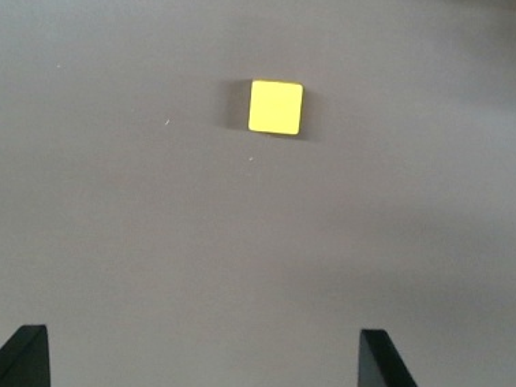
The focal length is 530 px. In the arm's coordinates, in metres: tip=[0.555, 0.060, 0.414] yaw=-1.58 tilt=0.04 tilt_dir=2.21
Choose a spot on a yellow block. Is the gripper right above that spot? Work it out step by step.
Yellow block: pixel (275, 100)
Going straight down, the gripper lands at: (242, 151)
Gap right in the picture: about 0.034 m
Gap up in the picture: about 0.056 m
Picture right, in the arm's axes = (cos(yaw), sin(yaw)) = (cos(-1.58), sin(-1.58)) = (-0.009, -1.000)
Picture up, in the arm's axes = (-sin(yaw), cos(yaw)) = (1.000, -0.009)
Move = gap right * picture right + gap up * picture up = 0.034 * (-0.009, -1.000) + 0.056 * (1.000, -0.009) = (0.056, -0.035) m
Goal = tip + move = (0.555, 0.060) + (0.056, -0.035) = (0.611, 0.025) m
Distance to move = sqrt(0.056^2 + (-0.035)^2) = 0.066 m
Lined up (within 0.02 m)? 0.066 >= 0.02, so no
